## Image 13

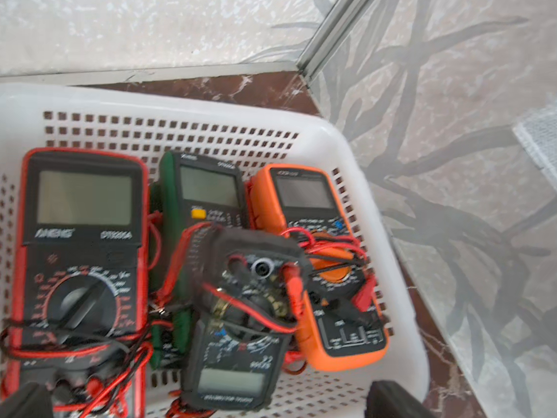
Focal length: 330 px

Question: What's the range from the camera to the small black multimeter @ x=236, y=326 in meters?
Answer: Roughly 0.202 metres.

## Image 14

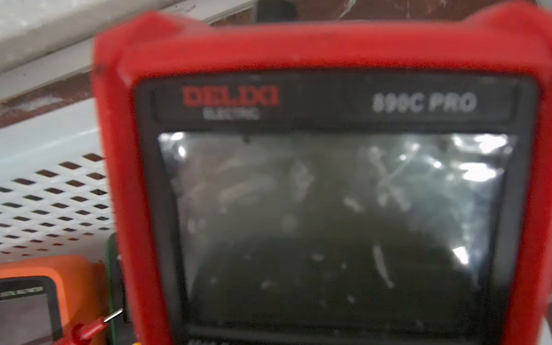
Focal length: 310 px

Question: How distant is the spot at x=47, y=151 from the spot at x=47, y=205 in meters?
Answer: Around 0.050 metres.

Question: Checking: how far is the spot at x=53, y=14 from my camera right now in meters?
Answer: The depth is 0.262 metres.

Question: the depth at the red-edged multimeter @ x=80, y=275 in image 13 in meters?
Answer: The red-edged multimeter @ x=80, y=275 in image 13 sits about 0.199 metres away.

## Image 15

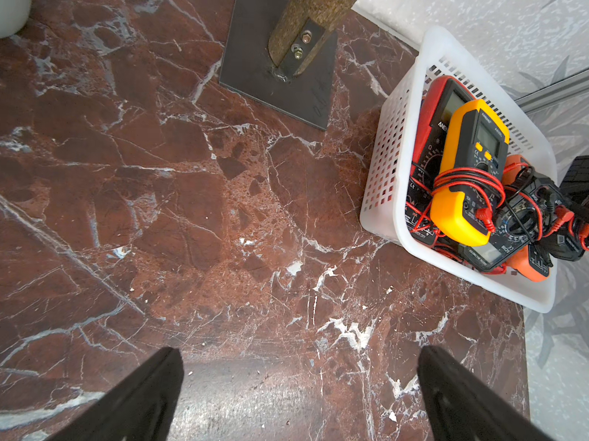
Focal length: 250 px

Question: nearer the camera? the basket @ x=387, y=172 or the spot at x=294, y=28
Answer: Going with the spot at x=294, y=28.

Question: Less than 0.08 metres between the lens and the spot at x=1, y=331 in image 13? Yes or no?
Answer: no

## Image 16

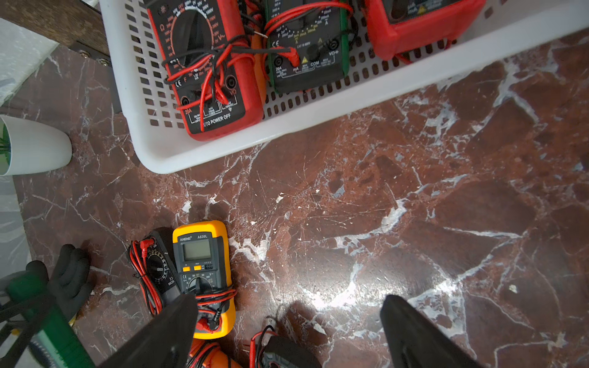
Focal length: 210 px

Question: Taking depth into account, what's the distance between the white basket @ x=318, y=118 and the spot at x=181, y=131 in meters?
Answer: ~0.162 metres

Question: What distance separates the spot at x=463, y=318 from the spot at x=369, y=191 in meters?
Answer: Approximately 0.147 metres.

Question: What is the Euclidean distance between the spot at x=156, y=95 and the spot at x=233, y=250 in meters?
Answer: Best guess: 0.203 metres.

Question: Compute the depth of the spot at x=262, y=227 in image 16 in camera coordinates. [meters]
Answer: I'd estimate 0.280 metres.

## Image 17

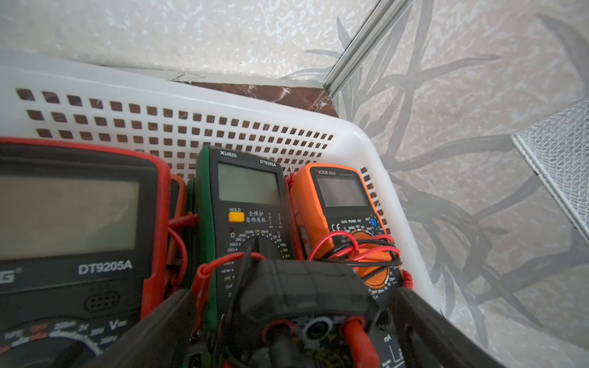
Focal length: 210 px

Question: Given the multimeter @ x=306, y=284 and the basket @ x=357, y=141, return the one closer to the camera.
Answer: Looks like the multimeter.

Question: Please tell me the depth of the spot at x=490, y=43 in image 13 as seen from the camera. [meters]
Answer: I'd say 0.458 metres.

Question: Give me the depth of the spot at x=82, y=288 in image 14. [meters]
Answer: It's roughly 0.201 metres from the lens.

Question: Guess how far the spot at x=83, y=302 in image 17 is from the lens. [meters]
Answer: That's 0.098 metres.

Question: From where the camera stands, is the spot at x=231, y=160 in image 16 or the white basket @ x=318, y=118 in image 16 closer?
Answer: I'd say the white basket @ x=318, y=118 in image 16.

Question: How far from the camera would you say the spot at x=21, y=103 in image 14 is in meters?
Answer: Maybe 0.269 metres.

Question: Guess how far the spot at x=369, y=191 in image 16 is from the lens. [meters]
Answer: The spot at x=369, y=191 in image 16 sits about 0.229 metres away.

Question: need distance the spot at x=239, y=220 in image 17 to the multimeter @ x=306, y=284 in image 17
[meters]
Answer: Roughly 0.093 metres.

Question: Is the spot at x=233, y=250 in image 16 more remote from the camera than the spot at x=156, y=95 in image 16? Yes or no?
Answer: yes

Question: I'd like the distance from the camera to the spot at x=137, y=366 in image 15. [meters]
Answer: Roughly 0.220 metres from the viewpoint.

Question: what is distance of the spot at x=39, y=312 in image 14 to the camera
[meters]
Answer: Looks like 0.195 metres.

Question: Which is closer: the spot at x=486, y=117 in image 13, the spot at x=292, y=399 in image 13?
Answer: The nearer one is the spot at x=292, y=399 in image 13.

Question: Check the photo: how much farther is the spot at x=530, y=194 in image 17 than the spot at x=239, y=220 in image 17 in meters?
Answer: 0.132 metres behind.

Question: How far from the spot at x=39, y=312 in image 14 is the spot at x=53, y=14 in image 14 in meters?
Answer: About 0.194 metres.

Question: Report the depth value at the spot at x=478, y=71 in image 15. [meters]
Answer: 0.327 metres.

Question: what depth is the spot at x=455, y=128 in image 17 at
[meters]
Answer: Looks like 0.353 metres.

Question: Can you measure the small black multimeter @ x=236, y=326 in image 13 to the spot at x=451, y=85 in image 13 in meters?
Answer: approx 0.443 metres

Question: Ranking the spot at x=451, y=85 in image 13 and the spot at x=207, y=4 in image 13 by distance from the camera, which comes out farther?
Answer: That would be the spot at x=451, y=85 in image 13.

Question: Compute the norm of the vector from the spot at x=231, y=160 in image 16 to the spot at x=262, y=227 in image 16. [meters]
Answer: 0.097 metres

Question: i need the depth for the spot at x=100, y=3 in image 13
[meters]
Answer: Estimated at 0.335 metres.

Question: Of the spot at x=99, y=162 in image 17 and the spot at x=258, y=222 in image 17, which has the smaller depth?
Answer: That's the spot at x=99, y=162 in image 17.

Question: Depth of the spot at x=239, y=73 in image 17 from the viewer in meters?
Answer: Somewhere near 0.374 metres.

